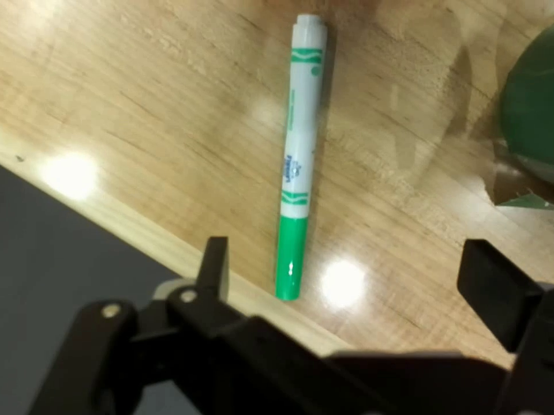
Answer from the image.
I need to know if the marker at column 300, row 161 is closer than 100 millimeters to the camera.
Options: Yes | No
No
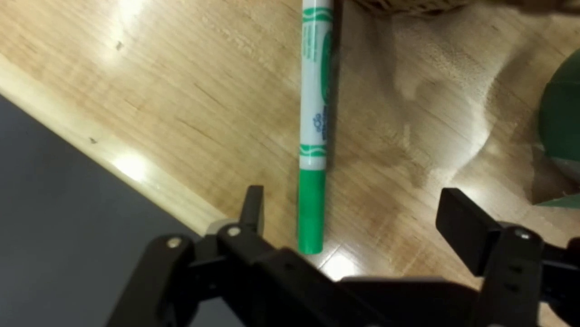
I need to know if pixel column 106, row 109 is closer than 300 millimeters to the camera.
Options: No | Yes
Yes
